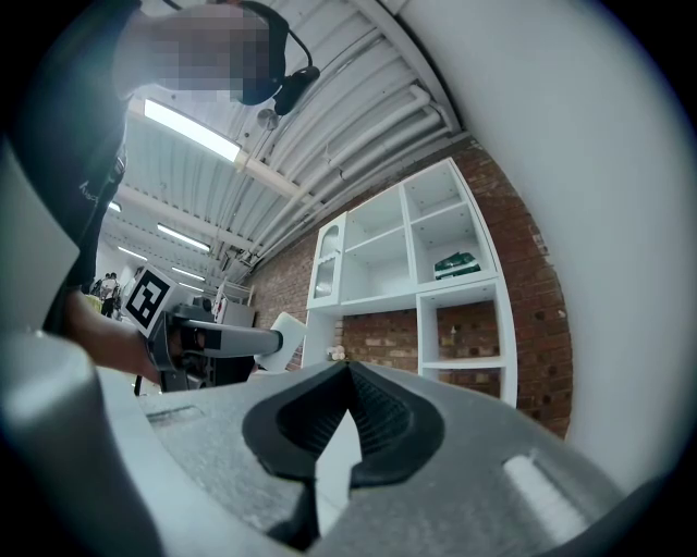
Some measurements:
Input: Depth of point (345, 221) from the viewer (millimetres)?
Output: It's about 1093 millimetres away.
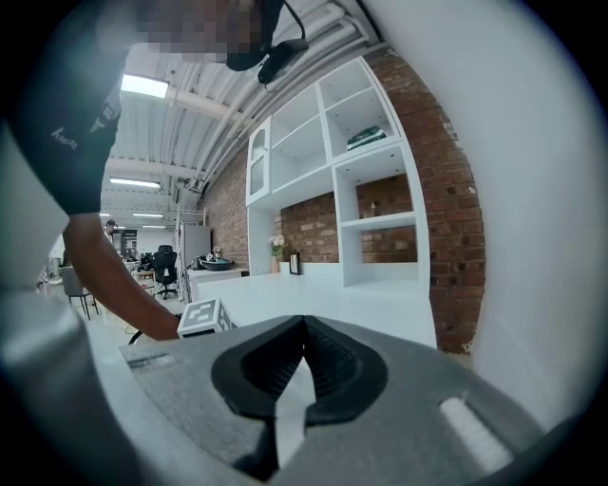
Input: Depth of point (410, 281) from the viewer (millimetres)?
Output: It's about 518 millimetres away.
